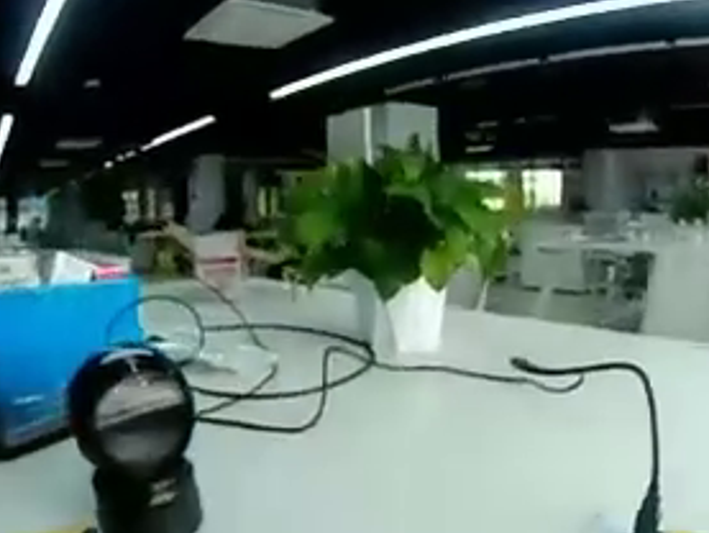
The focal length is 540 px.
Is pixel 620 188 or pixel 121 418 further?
pixel 620 188

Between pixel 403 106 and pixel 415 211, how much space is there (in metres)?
5.284

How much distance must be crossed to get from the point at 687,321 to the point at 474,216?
0.477 meters

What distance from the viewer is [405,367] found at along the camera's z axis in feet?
2.441

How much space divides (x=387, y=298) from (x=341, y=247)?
0.101 m

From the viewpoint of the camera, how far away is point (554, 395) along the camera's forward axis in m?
0.592

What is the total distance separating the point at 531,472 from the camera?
0.418m

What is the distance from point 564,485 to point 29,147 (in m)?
6.897

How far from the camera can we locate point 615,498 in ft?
1.167

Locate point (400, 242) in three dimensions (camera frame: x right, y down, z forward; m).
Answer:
(0.063, -0.033, 0.744)

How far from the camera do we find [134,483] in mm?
326

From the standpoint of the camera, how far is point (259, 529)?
0.355 metres

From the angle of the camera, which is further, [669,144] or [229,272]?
[669,144]

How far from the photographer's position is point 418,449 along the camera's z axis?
482 mm

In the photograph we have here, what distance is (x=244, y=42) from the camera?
4380mm

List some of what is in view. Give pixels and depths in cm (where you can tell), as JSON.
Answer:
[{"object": "potted plant", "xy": [390, 226], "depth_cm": 74.6}, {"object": "black round-headed scanner", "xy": [134, 444], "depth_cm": 32.5}, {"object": "gooseneck stalk", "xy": [651, 457]}, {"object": "blue box", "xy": [57, 342], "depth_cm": 59.4}]

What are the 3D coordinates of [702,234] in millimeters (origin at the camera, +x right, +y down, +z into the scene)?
(2099, -208, 2805)

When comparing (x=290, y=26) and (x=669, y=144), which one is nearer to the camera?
(x=290, y=26)
